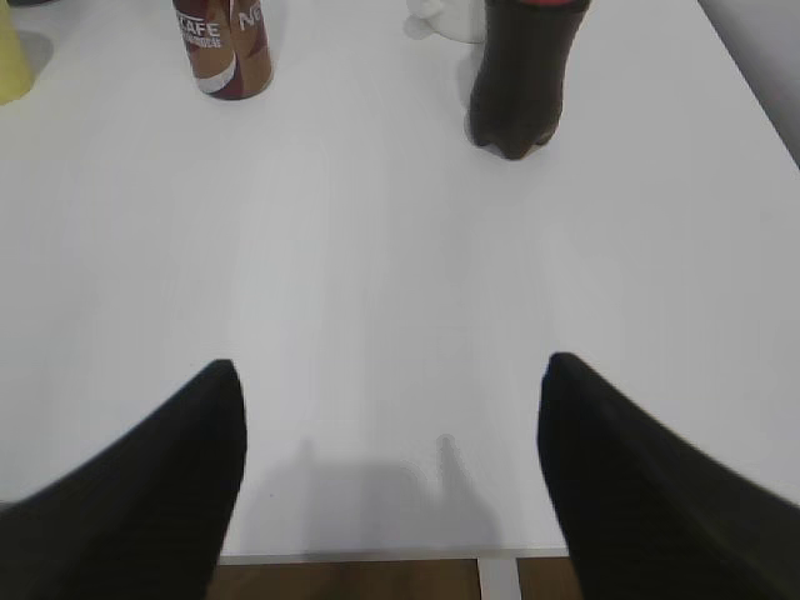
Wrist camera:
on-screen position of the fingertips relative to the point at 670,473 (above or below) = above
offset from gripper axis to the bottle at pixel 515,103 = 8 cm right, then 2 cm up
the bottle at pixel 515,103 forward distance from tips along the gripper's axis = 28 cm
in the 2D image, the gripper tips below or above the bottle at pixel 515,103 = below
